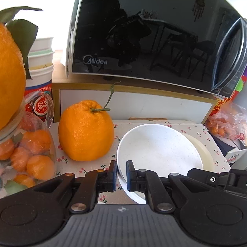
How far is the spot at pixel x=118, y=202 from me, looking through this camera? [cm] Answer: Its depth is about 19.2 centimetres.
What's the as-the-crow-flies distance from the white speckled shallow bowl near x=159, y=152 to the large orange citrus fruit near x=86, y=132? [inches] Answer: Around 4.0 inches.
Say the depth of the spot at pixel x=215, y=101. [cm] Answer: Somewhere near 42.0 centimetres.
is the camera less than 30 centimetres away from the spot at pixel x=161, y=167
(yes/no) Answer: yes
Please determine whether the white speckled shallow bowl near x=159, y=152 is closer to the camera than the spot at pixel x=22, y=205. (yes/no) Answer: no
